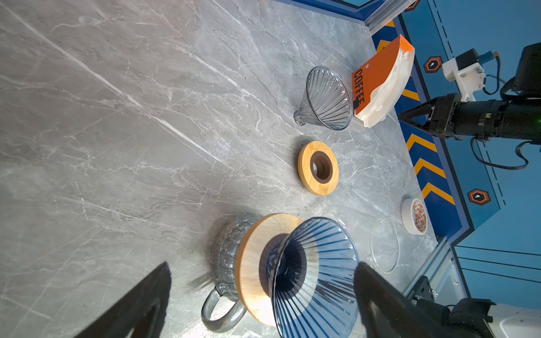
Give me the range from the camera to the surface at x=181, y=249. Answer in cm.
24.7 cm

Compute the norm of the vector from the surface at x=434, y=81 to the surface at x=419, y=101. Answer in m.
0.062 m

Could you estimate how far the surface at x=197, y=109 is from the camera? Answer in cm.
29.2 cm

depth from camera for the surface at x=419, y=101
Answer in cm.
62.5 cm

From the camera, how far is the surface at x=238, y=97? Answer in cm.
33.2 cm

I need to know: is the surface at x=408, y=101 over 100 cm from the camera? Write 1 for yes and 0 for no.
0

